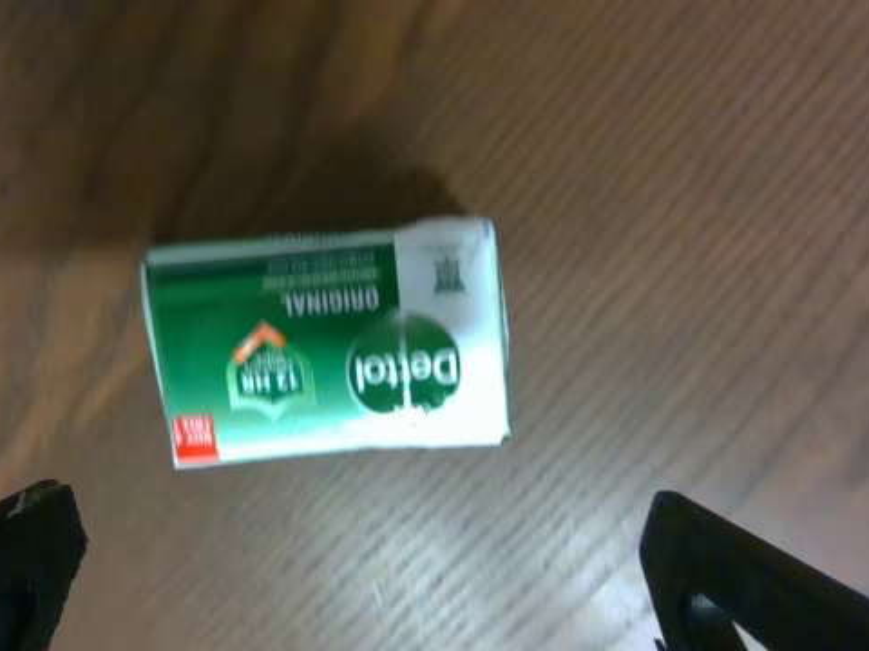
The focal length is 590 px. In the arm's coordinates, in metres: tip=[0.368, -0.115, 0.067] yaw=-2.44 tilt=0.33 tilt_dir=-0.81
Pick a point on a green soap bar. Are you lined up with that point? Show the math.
Green soap bar: at (328, 335)
Spot straight below the gripper: (357, 441)
Error right in the image ~ -0.007 m
Error up in the image ~ 0.027 m
Image right, in the arm's axes = (cos(yaw), sin(yaw)) = (cos(-2.44), sin(-2.44)) = (-0.764, -0.645)
Image up, in the arm's axes = (-sin(yaw), cos(yaw)) = (0.645, -0.764)
Move = error right * image right + error up * image up = -0.007 * (-0.764, -0.645) + 0.027 * (0.645, -0.764) = (0.023, -0.016) m
New position = tip + move = (0.368, -0.115) + (0.023, -0.016) = (0.391, -0.131) m
Distance to move = sqrt(0.023**2 + (-0.016)**2) = 0.028 m
Lined up (within 0.02 m)? 0.028 >= 0.02, so no
